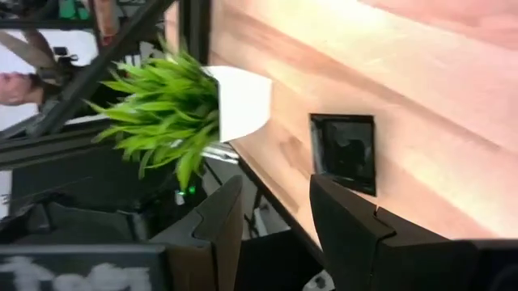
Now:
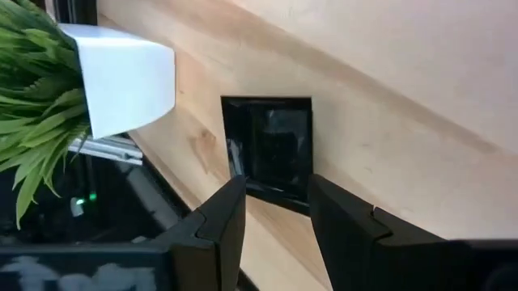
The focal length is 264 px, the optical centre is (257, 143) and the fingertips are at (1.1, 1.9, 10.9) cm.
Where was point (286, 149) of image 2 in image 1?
[355, 149]
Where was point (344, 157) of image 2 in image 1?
[397, 155]
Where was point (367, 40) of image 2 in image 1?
[414, 78]
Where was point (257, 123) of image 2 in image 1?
[334, 132]
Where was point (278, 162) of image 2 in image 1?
[350, 160]
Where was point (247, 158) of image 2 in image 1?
[326, 157]
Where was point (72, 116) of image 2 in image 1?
[213, 127]
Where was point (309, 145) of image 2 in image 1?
[372, 147]
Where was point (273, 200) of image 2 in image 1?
[345, 185]
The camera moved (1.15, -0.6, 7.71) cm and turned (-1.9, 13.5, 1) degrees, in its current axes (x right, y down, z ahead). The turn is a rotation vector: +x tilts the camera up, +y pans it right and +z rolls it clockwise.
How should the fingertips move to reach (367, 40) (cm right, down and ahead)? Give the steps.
Match in image 1: (414, 78)
Lens distortion: small
Corrected for the turn = (414, 78) rotated by (1.9, -13.5, -1) degrees = (339, 74)
Parallax in y = 74 - 40 = 34 px
Pixels from centre = 74 - 143 = -69 px
Depth = (focal length * move down - pixels from centre * move ahead) / parallax = (264 * (-0.6) - (-69) * 7.71) / 34 = (-158.4 - (-531.99)) / 34 = 373.59 / 34 = 11.0 cm
Right of the camera = (x - centre x) * depth / focal length = (367 - 257) * 11.0 / 264 = 4.6 cm
Down from the camera = (y - centre y) * depth / focal length = (40 - 143) * 11.0 / 264 = -4.3 cm
From the fingertips = (right, down, depth) - fingertips = (4.6, -4.3, 11.0) - (1.1, 1.9, 10.9) = (3.5, -6.2, 0.1) cm
Would closing now pinch that exact spot? no
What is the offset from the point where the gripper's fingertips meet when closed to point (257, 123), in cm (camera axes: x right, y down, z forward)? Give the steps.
Match in image 1: (334, 132)
Lens distortion: small
Corrected for the turn = (334, 132) rotated by (1.9, -13.5, -1) degrees = (270, 123)
Parallax in x = 270 - 257 = 13 px
Pixels from centre = 270 - 257 = 13 px
Depth = (focal length * move right - pixels from centre * move ahead) / parallax = (264 * 1.15 - 13 * 7.71) / 13 = (303.6 - 100.23) / 13 = 203.37 / 13 = 15.6 cm
Right of the camera = (x - centre x) * depth / focal length = (257 - 257) * 15.6 / 264 = 0.0 cm
Down from the camera = (y - centre y) * depth / focal length = (123 - 143) * 15.6 / 264 = -1.2 cm
From the fingertips = (right, down, depth) - fingertips = (0.0, -1.2, 15.6) - (1.1, 1.9, 10.9) = (-1.1, -3.1, 4.7) cm
Would closing now pinch that exact spot? no
